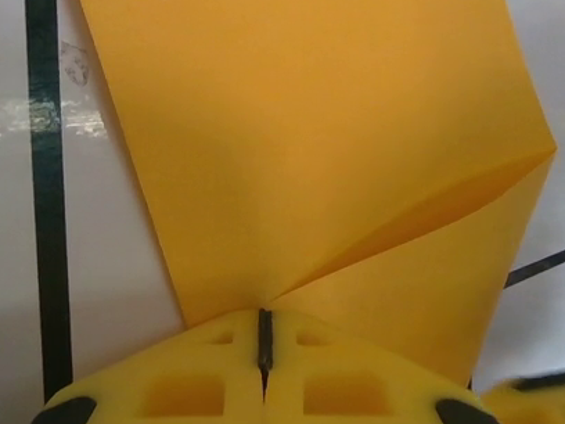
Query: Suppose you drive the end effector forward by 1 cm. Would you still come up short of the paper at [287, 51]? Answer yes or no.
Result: Yes.
